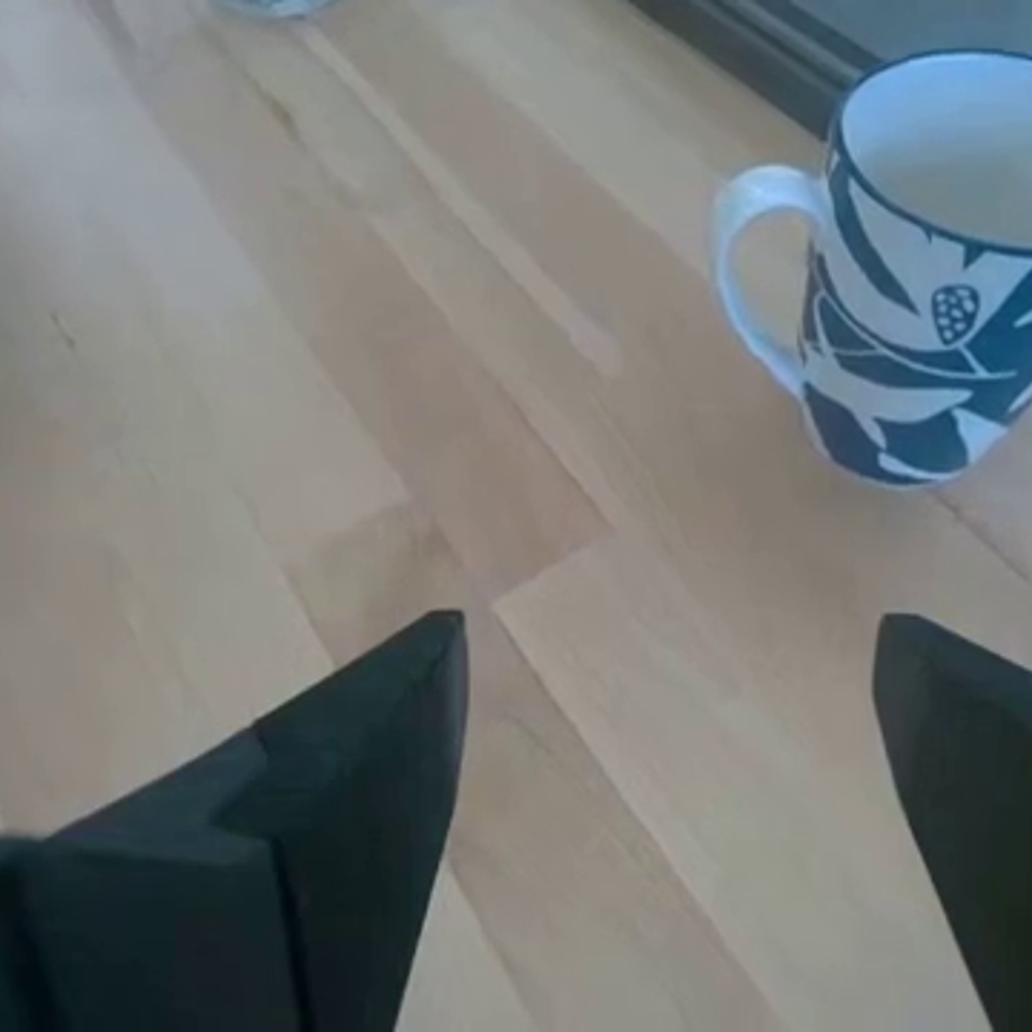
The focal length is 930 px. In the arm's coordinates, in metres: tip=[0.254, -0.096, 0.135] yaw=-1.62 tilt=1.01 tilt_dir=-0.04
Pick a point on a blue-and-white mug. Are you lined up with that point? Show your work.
Blue-and-white mug: pixel (984, 204)
Where the gripper would land if lowered vertically: (643, 958)
Gap right in the picture ~ 0.108 m
Gap up in the picture ~ 0.194 m
Picture right, in the arm's axes = (cos(yaw), sin(yaw)) = (cos(-1.62), sin(-1.62)) = (-0.049, -0.999)
Picture up, in the arm's axes = (-sin(yaw), cos(yaw)) = (0.999, -0.049)
Move = gap right * picture right + gap up * picture up = 0.108 * (-0.049, -0.999) + 0.194 * (0.999, -0.049) = (0.189, -0.117) m
Goal = tip + move = (0.254, -0.096) + (0.189, -0.117) = (0.443, -0.213) m
Length of the move = sqrt(0.189**2 + (-0.117)**2) = 0.222 m
Lined up (within 0.02 m)? 0.222 >= 0.02, so no
